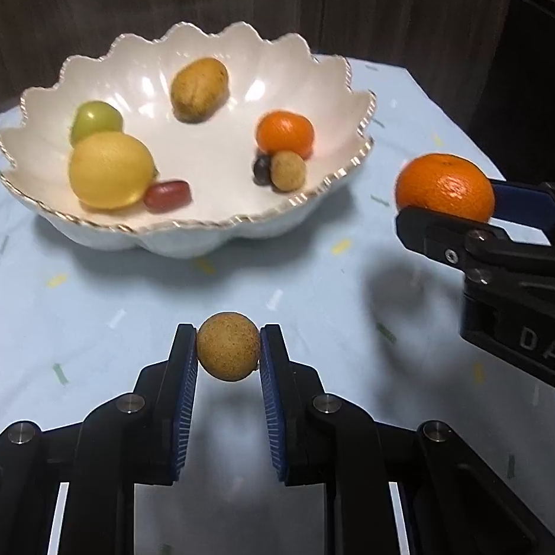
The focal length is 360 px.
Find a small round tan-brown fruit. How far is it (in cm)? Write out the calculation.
Location: (226, 338)
Opposite edges: (228, 312), (228, 381)
Apparent size = 381 − 312 = 69 px
Real size ≈ 2.2 cm
Distance from the camera = focal length × real size ÷ apparent size = 360 × 2.2 ÷ 69 = 11.5 cm
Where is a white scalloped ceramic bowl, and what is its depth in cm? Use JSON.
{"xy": [210, 154], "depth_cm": 29.4}
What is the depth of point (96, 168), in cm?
22.3
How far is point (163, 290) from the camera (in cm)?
22.2
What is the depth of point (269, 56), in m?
0.323
